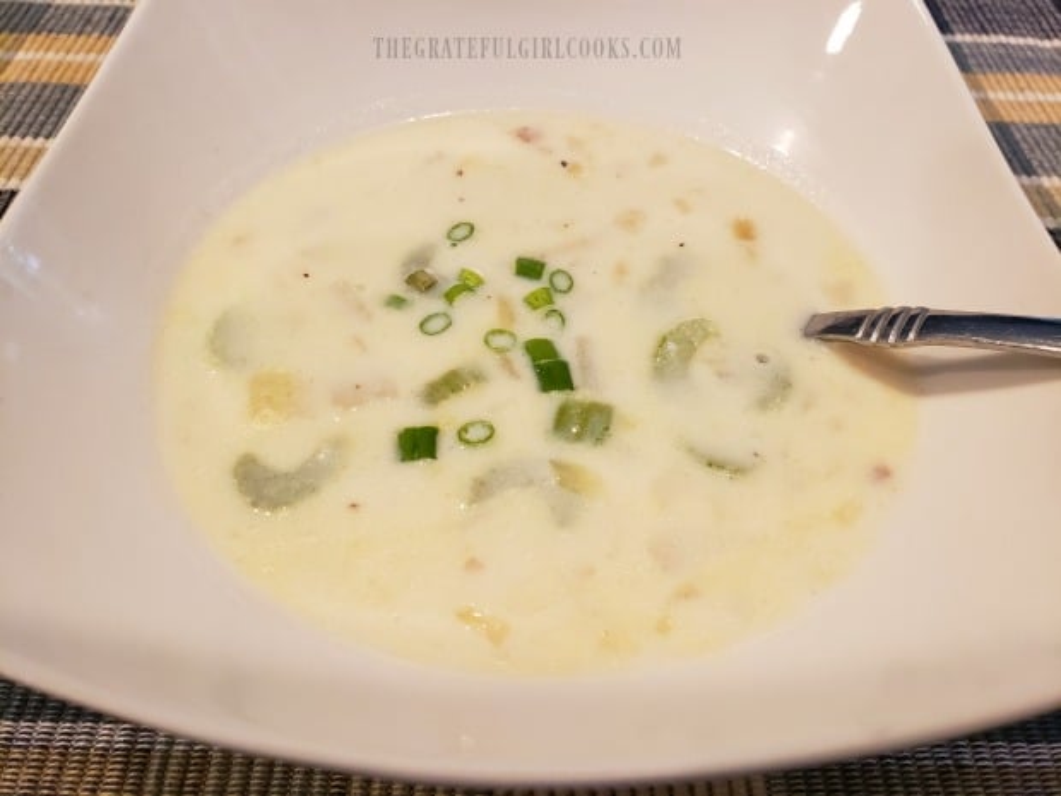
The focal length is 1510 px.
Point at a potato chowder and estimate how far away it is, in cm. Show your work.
Location: (527, 394)
Edges: (158, 363), (912, 430)
Size in pixels = √((912 − 158)² + (430 − 363)²) = 757 px
Actual size ≈ 14.0 cm
Distance = focal length × actual size ÷ size in pixels = 1510 × 14.0 ÷ 757 = 27.9 cm
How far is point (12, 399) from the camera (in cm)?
24.1
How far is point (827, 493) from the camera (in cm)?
26.5
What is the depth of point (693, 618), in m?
0.25
